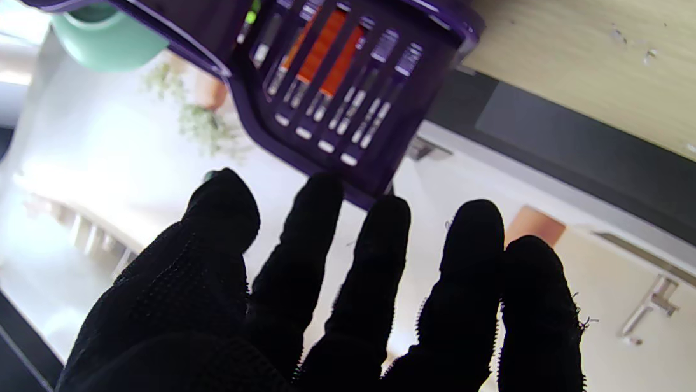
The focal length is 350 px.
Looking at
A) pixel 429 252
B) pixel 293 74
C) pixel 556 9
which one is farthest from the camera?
pixel 429 252

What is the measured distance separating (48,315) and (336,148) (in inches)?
48.39

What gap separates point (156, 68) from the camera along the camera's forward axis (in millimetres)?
830

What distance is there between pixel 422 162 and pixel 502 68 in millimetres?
235

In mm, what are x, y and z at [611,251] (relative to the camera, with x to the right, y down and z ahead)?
(386, 82, 538)

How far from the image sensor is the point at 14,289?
1011 millimetres

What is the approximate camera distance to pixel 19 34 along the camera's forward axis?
1.929 m

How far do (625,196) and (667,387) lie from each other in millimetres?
272

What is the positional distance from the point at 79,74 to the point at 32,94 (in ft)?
0.671

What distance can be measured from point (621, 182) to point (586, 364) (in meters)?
0.276

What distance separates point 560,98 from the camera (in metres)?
0.487

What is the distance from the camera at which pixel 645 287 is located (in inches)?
20.46

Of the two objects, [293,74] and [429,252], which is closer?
[293,74]

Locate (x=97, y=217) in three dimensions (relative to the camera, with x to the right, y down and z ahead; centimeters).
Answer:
(-70.3, 6.0, 92.1)

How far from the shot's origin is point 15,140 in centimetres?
96.0

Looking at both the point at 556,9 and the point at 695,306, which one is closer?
the point at 556,9

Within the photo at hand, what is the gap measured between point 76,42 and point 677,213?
2.420ft

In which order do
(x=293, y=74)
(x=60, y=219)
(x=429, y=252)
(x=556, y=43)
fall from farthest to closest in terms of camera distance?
1. (x=60, y=219)
2. (x=429, y=252)
3. (x=556, y=43)
4. (x=293, y=74)

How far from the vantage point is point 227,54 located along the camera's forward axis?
0.228m

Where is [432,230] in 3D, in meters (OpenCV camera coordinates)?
(0.161, 0.066, 0.683)

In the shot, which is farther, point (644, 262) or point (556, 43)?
point (644, 262)

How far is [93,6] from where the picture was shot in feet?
0.896

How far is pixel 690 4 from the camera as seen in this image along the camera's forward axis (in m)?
0.222
